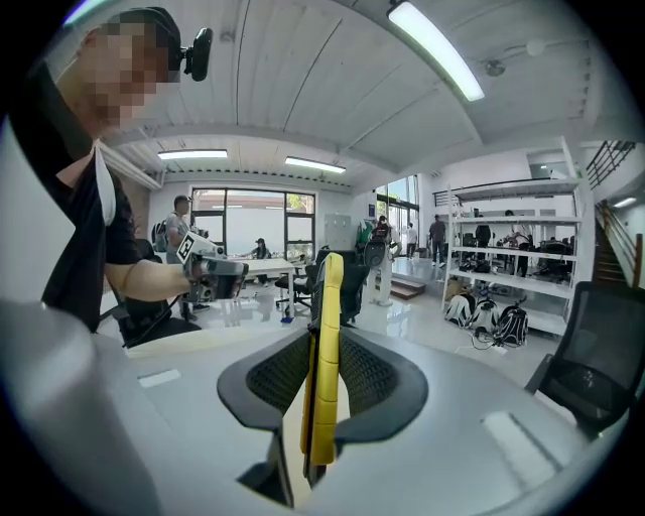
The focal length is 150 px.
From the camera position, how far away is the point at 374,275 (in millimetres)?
2479

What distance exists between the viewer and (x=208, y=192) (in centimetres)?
327.7

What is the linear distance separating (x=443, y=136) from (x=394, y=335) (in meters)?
3.122

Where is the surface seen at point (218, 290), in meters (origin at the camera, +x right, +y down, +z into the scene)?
(-0.237, 0.080, 0.291)

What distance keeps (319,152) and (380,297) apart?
278.1 centimetres

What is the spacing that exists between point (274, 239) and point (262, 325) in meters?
2.789

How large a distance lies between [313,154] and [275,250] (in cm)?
272.2

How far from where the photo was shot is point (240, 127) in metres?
1.683

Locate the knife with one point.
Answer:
[327,301]

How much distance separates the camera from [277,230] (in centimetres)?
424.0

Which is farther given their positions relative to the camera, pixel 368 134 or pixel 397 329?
pixel 368 134

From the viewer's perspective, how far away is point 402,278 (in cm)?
330.0

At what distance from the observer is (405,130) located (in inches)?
71.94

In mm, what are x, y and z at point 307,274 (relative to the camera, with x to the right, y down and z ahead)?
(-146, 169, 1258)

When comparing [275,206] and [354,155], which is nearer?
[354,155]

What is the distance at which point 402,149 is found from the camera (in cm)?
237.3

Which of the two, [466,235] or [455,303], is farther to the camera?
[466,235]

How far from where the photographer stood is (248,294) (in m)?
2.974
